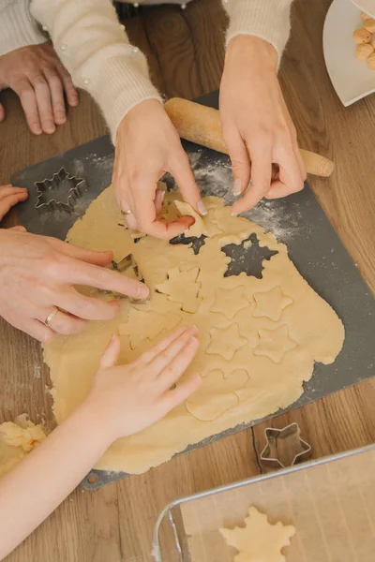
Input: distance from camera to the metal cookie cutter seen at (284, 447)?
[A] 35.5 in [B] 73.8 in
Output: [A]
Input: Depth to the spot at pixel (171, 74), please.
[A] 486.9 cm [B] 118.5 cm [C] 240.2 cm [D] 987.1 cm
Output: [B]
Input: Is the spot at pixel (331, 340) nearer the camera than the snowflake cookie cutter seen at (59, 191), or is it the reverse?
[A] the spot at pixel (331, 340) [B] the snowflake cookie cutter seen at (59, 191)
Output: [A]
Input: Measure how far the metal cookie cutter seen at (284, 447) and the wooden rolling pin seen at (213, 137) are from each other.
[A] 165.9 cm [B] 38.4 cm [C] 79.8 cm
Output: [B]
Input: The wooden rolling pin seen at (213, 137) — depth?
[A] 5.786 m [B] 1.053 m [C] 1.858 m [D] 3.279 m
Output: [B]
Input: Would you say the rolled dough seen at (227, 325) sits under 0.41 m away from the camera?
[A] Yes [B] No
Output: [B]
